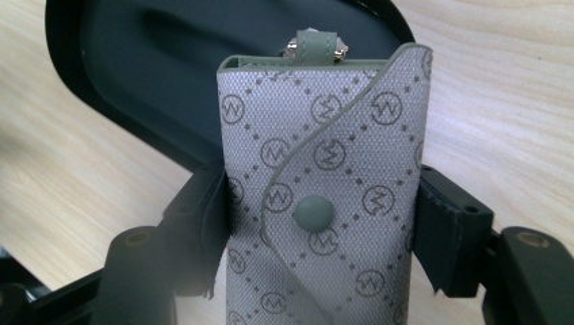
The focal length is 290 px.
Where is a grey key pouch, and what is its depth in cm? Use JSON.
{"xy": [324, 118], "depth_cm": 7.6}
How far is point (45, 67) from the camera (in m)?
0.28
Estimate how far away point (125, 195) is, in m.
0.25
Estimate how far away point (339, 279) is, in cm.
8.3
